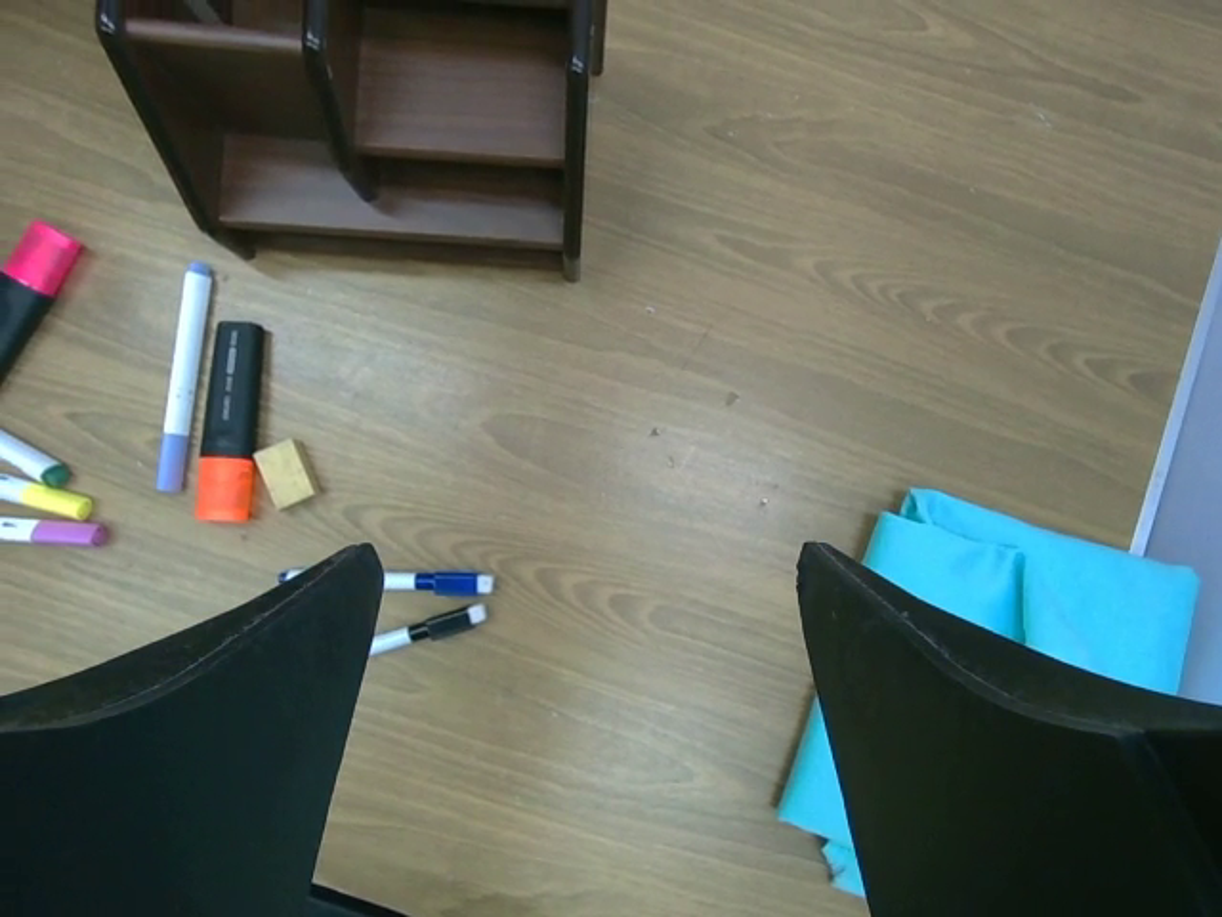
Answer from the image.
Prompt: Edge to edge, how wide is the tan cube at pixel column 281, row 463, in centimetres?
Response: 2.5 cm

Prompt: From where this photo was taken, how far away is the purple-capped marker at pixel column 197, row 285, in centimetres?
Response: 39.5 cm

Prompt: How much distance lies between the yellow-capped marker at pixel column 69, row 505 and the teal cloth at pixel column 1104, row 610, point to point, in centimetres?
Response: 54.9 cm

